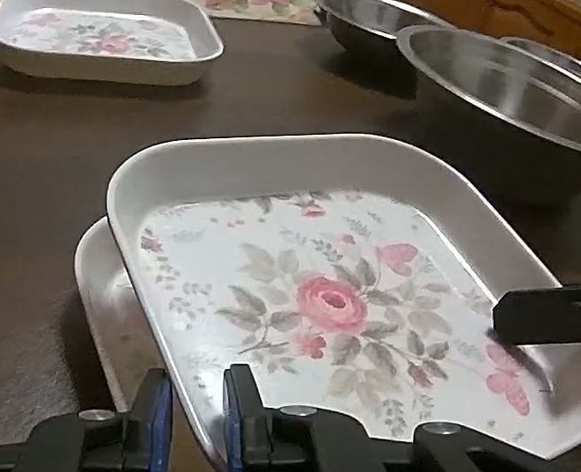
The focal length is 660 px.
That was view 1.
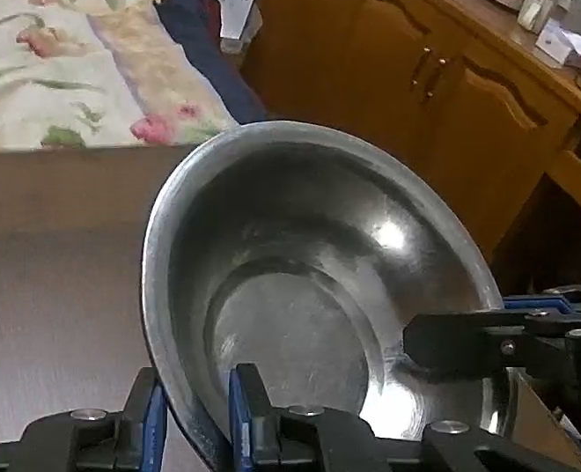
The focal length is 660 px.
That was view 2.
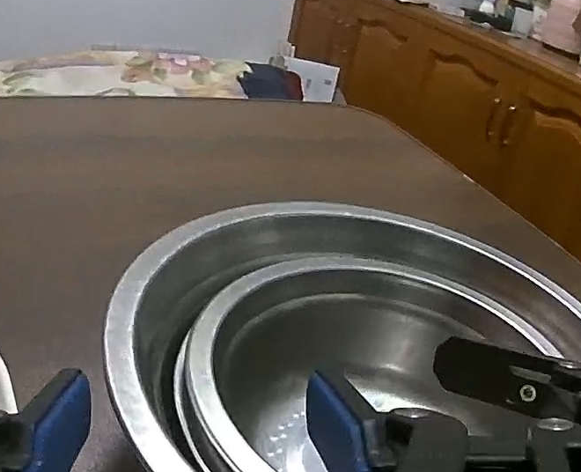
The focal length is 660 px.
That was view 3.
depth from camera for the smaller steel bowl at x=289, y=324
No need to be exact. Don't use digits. twenty-one centimetres
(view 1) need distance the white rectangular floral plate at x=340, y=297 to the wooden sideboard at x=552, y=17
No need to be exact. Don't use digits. one hundred sixty-seven centimetres
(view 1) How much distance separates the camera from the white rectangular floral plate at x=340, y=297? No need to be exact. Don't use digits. twenty-two centimetres
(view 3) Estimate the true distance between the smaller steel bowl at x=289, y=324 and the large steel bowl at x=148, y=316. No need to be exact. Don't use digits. six centimetres
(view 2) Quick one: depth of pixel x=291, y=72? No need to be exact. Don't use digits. one hundred ninety-four centimetres
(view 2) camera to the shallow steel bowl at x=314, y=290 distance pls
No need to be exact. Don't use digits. twenty-three centimetres
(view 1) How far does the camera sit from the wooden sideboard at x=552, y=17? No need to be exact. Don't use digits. one hundred sixty-one centimetres
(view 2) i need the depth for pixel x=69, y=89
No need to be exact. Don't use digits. one hundred centimetres
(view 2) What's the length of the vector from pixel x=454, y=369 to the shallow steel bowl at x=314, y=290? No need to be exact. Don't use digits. six centimetres
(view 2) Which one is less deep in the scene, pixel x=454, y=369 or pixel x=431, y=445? pixel x=431, y=445
